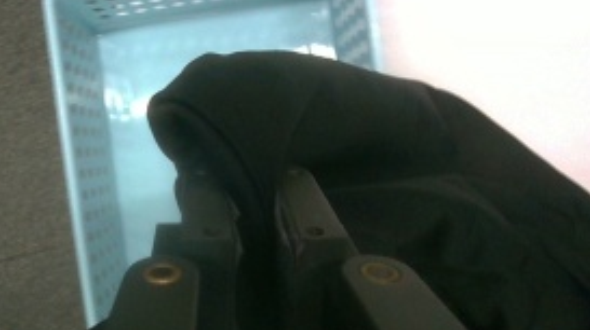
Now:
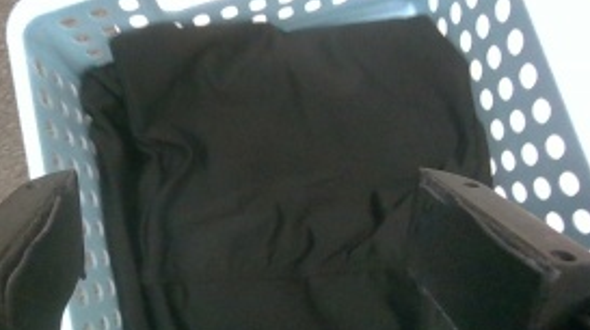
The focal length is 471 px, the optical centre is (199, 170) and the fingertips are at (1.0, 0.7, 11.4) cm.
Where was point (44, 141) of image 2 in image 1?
[64, 76]
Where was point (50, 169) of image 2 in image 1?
[67, 98]
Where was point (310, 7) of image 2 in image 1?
out of view
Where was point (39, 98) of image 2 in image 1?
[62, 46]
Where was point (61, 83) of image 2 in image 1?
[78, 34]
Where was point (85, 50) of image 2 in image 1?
[93, 10]
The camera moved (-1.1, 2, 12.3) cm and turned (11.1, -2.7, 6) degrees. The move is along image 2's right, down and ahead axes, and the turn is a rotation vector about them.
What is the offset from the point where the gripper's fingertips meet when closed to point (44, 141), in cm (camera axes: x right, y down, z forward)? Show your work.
Match in image 1: (64, 76)
Lens distortion: small
Corrected for the turn = (64, 76) rotated by (-11.1, 2.7, -6) degrees = (86, 182)
Disparity in x = 86 - 44 = 42 px
Pixels from centre = 86 - 199 = -113 px
Depth = (focal length * move right - pixels from centre * move ahead) / disparity = (471 * (-1.1) - (-113) * 12.3) / 42 = (-518.1 - (-1389.9)) / 42 = 871.8 / 42 = 20.8 cm
Right of the camera = (x - centre x) * depth / focal length = (44 - 199) * 20.8 / 471 = -6.8 cm
Down from the camera = (y - centre y) * depth / focal length = (141 - 170) * 20.8 / 471 = -1.3 cm
Offset = (right, down, depth) - fingertips = (-6.8, -1.3, 20.8) - (1.0, 0.7, 11.4) = (-7.8, -2.0, 9.4) cm
Would closing now pinch that exact spot? no
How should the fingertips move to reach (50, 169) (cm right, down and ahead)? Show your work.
Match in image 1: (67, 98)
Lens distortion: small
Corrected for the turn = (67, 98) rotated by (-11.1, 2.7, -6) degrees = (90, 203)
Disparity in x = 90 - 50 = 40 px
Pixels from centre = 90 - 199 = -109 px
Depth = (focal length * move right - pixels from centre * move ahead) / disparity = (471 * (-1.1) - (-109) * 12.3) / 40 = (-518.1 - (-1340.7)) / 40 = 822.6 / 40 = 20.6 cm
Right of the camera = (x - centre x) * depth / focal length = (50 - 199) * 20.6 / 471 = -6.5 cm
Down from the camera = (y - centre y) * depth / focal length = (169 - 170) * 20.6 / 471 = 0.0 cm
Offset = (right, down, depth) - fingertips = (-6.5, 0.0, 20.6) - (1.0, 0.7, 11.4) = (-7.5, -0.7, 9.2) cm
Would closing now pinch that exact spot? no
